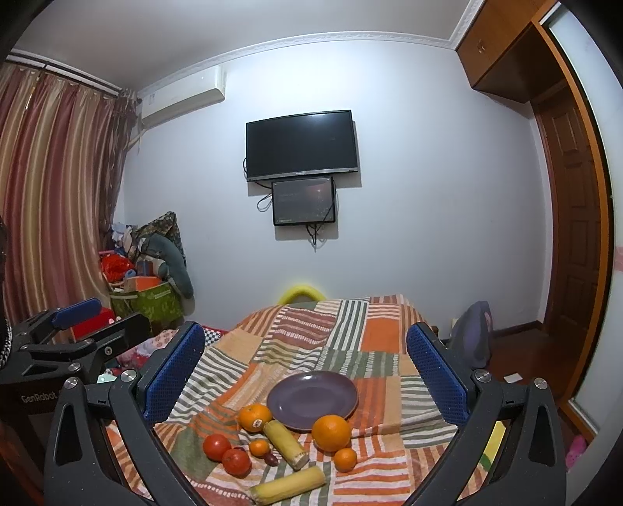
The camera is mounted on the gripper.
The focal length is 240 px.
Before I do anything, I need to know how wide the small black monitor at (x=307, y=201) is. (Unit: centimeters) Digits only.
39.5
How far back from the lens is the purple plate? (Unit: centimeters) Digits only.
45.8
